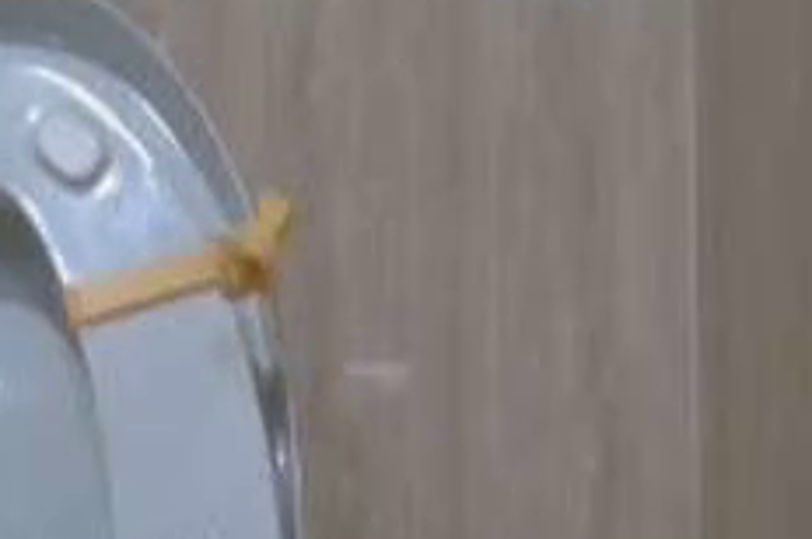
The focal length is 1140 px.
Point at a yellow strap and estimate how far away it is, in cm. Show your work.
Position in the image: (236, 264)
Edge pixels: (89, 328), (288, 234)
Span in pixels = sqrt((288 - 89)^2 + (328 - 234)^2) = 220 px
Real span ≈ 10.7 cm
Distance = focal length * real span / span in pixels = 1140 * 10.7 / 220 = 55.4 cm
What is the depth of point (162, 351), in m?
0.574
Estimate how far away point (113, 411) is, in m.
0.563
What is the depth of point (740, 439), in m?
0.786
